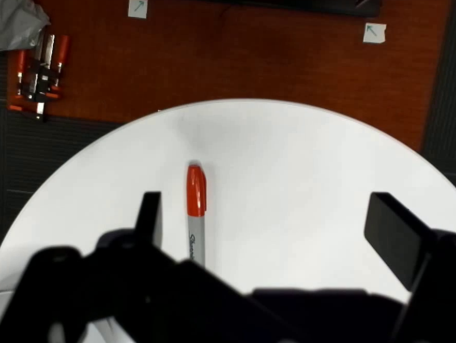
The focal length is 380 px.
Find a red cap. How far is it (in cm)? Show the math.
Location: (196, 182)
Edges: (196, 164), (196, 216)
Size in pixels = 216 − 164 = 52 px
Actual size ≈ 5.4 cm
Distance from the camera = focal length × actual size ÷ size in pixels = 380 × 5.4 ÷ 52 = 39.5 cm
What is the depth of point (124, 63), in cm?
109.0
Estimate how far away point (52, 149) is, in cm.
116.1
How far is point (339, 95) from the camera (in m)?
1.09
